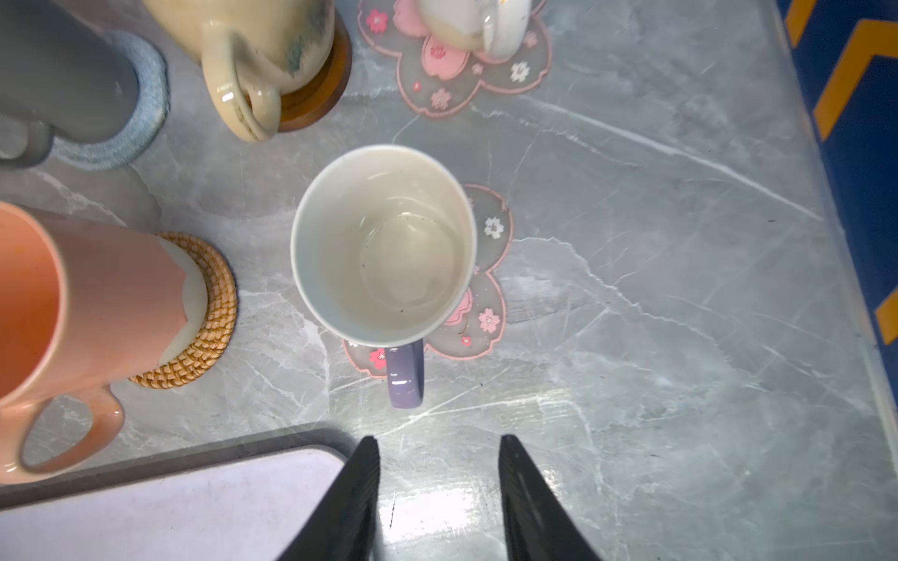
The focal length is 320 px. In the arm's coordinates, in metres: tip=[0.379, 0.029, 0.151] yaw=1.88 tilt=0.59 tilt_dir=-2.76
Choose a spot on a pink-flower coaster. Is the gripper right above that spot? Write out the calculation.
Pink-flower coaster: pixel (452, 92)
Where the gripper would land: (449, 374)
Error right in the picture ≈ 0.001 m
Error up in the picture ≈ 0.198 m
Picture right, in the arm's axes = (cos(yaw), sin(yaw)) = (cos(1.88), sin(1.88)) = (-0.304, 0.953)
Picture up, in the arm's axes = (-sin(yaw), cos(yaw)) = (-0.953, -0.304)
Move = error right · picture right + error up · picture up = 0.001 · (-0.304, 0.953) + 0.198 · (-0.953, -0.304) = (-0.189, -0.059) m
Goal = tip + move = (0.379, 0.029) + (-0.189, -0.059) = (0.190, -0.030) m
Length of the move = √((-0.189)² + (-0.059)²) = 0.198 m
Lined up (within 0.02 m)? 0.198 ≥ 0.02, so no
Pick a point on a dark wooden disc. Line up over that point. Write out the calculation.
Dark wooden disc: pixel (335, 73)
Where the gripper would land: (449, 374)
Error right in the picture ≈ -0.086 m
Error up in the picture ≈ 0.206 m
Picture right, in the arm's axes = (cos(yaw), sin(yaw)) = (cos(1.88), sin(1.88)) = (-0.304, 0.953)
Picture up, in the arm's axes = (-sin(yaw), cos(yaw)) = (-0.953, -0.304)
Move = error right · picture right + error up · picture up = -0.086 · (-0.304, 0.953) + 0.206 · (-0.953, -0.304) = (-0.170, -0.145) m
Goal = tip + move = (0.379, 0.029) + (-0.170, -0.145) = (0.209, -0.116) m
Length of the move = √((-0.170)² + (-0.145)²) = 0.223 m
Lined up to begin with (within 0.02 m)? 0.223 ≥ 0.02, so no
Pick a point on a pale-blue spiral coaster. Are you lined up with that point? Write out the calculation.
Pale-blue spiral coaster: pixel (150, 97)
Where the gripper would land: (449, 374)
Error right in the picture ≈ -0.235 m
Error up in the picture ≈ 0.195 m
Picture right, in the arm's axes = (cos(yaw), sin(yaw)) = (cos(1.88), sin(1.88)) = (-0.304, 0.953)
Picture up, in the arm's axes = (-sin(yaw), cos(yaw)) = (-0.953, -0.304)
Move = error right · picture right + error up · picture up = -0.235 · (-0.304, 0.953) + 0.195 · (-0.953, -0.304) = (-0.114, -0.283) m
Goal = tip + move = (0.379, 0.029) + (-0.114, -0.283) = (0.265, -0.254) m
Length of the move = √((-0.114)² + (-0.283)²) = 0.305 m
Lined up (within 0.02 m)? 0.305 ≥ 0.02, so no
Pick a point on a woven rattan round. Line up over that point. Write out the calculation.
Woven rattan round: pixel (216, 312)
Where the gripper would land: (449, 374)
Error right in the picture ≈ -0.171 m
Error up in the picture ≈ 0.040 m
Picture right, in the arm's axes = (cos(yaw), sin(yaw)) = (cos(1.88), sin(1.88)) = (-0.304, 0.953)
Picture up, in the arm's axes = (-sin(yaw), cos(yaw)) = (-0.953, -0.304)
Move = error right · picture right + error up · picture up = -0.171 · (-0.304, 0.953) + 0.040 · (-0.953, -0.304) = (0.014, -0.175) m
Goal = tip + move = (0.379, 0.029) + (0.014, -0.175) = (0.393, -0.146) m
Length of the move = √(0.014² + (-0.175)²) = 0.176 m
Lined up to begin with (within 0.02 m)? 0.176 ≥ 0.02, so no
